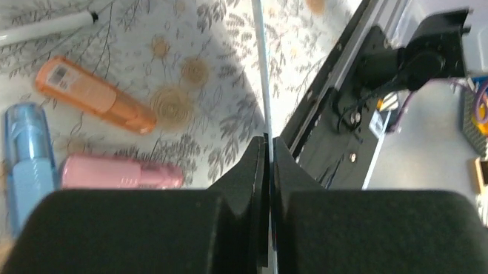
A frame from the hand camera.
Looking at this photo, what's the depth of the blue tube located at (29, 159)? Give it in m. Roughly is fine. 0.19 metres.
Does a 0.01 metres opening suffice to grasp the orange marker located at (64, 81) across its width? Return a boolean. False
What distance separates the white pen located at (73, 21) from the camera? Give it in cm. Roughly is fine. 23 centimetres.
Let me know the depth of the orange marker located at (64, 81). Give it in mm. 214 millimetres.
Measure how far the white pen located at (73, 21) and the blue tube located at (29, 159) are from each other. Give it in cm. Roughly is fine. 10 centimetres.
